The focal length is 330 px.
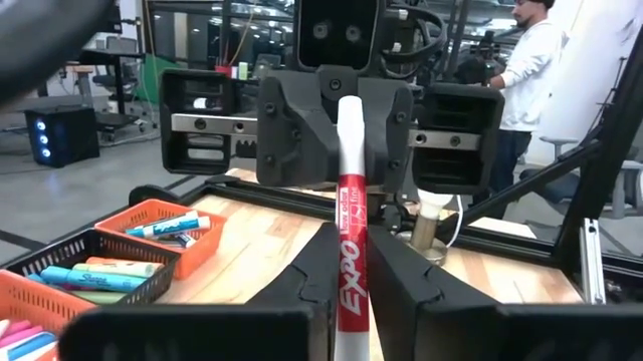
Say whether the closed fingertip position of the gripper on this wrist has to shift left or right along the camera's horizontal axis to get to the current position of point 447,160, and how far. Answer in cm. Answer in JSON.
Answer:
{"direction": "right", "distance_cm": 6.6}

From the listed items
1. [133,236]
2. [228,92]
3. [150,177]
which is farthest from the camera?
[150,177]

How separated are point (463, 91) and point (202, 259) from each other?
43.5 cm

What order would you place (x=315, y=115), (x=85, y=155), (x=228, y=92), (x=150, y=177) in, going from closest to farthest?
(x=315, y=115) → (x=228, y=92) → (x=150, y=177) → (x=85, y=155)

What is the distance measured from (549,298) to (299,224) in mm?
441

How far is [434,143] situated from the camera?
0.18 m

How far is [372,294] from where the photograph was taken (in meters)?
0.10

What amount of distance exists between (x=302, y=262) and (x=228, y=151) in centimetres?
12.9

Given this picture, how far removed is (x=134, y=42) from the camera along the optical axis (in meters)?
4.24

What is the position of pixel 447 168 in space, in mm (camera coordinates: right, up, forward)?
(76, 9, 198)

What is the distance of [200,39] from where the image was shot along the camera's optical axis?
4427 mm

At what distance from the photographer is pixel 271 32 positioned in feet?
13.79

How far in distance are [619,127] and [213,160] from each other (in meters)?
0.62

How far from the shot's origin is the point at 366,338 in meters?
0.09

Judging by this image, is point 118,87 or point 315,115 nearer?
point 315,115

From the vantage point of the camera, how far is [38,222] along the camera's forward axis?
211.8 cm

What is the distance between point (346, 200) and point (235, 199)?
2.131ft

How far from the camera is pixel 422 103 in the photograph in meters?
0.19

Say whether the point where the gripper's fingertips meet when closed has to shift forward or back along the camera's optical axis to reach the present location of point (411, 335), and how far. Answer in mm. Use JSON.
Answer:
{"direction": "back", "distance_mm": 42}

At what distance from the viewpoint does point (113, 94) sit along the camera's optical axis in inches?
167.61

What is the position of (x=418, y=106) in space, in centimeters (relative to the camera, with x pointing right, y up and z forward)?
(5.5, 4.4, 18.8)

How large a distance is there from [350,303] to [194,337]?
67 mm

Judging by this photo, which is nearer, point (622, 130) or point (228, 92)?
point (228, 92)

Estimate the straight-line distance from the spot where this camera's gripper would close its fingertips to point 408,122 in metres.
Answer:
0.08

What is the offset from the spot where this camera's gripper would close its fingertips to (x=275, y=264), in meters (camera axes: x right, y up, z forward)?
(-0.086, -0.109, 0.406)

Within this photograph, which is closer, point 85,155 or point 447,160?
point 447,160

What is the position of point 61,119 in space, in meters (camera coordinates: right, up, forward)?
(-2.412, 0.587, 2.963)
